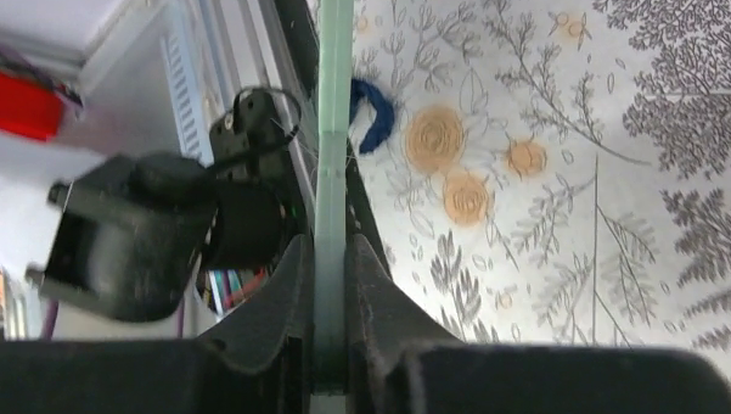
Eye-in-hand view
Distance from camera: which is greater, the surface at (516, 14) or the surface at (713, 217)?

The surface at (516, 14)

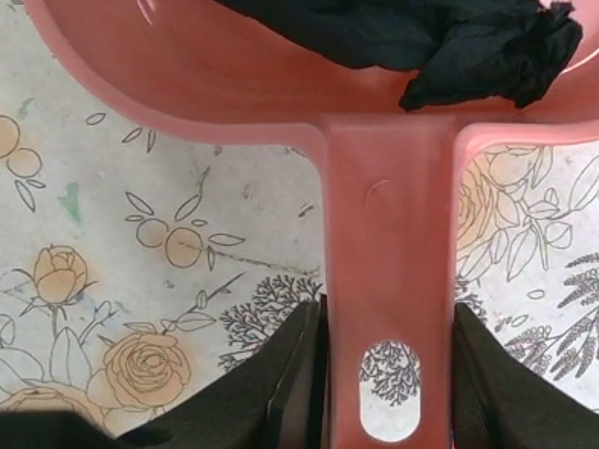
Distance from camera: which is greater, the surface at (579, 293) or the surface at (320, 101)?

The surface at (579, 293)

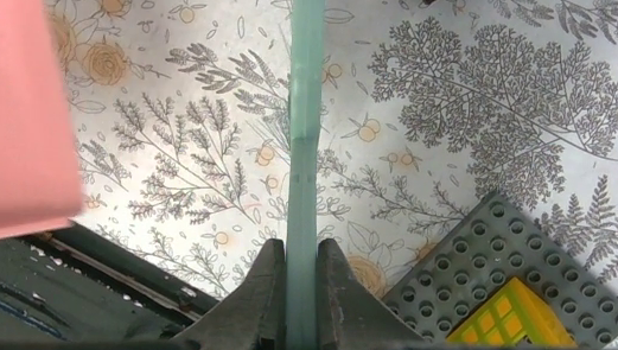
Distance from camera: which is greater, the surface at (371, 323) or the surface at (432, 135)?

The surface at (432, 135)

